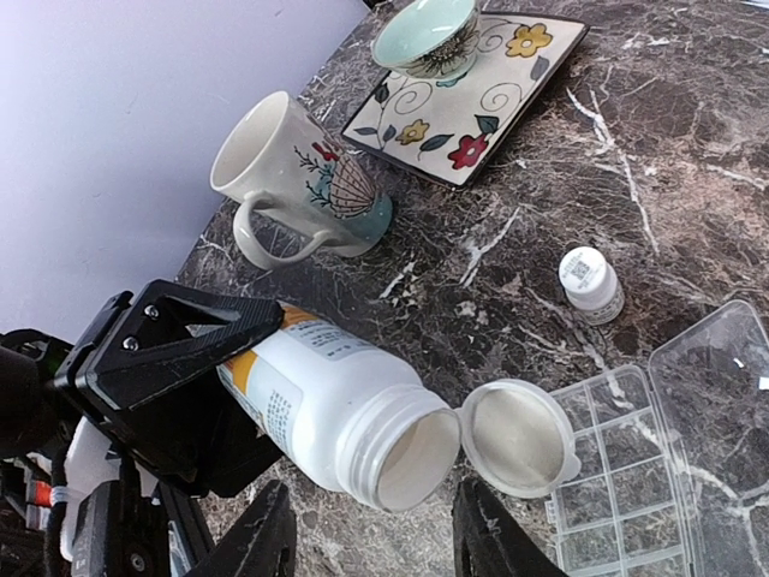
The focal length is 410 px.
After a quarter turn to the right, which edge would the white cap at (x=589, y=283) be closer to, the bottom or top?

bottom

If a scanner read the photo column by column starting from the left, which would it reach first: the cream mug or the white cap at (x=589, y=283)?

the cream mug

Suppose a depth-based mist overlay is applied to the picture. Which of the white cap at (x=589, y=283) or the cream mug would be hidden less by the mist?

the white cap

Trimming the image from the bottom edge upward, which of the cream mug or the white cap at (x=589, y=283) stays visible longer?

the cream mug

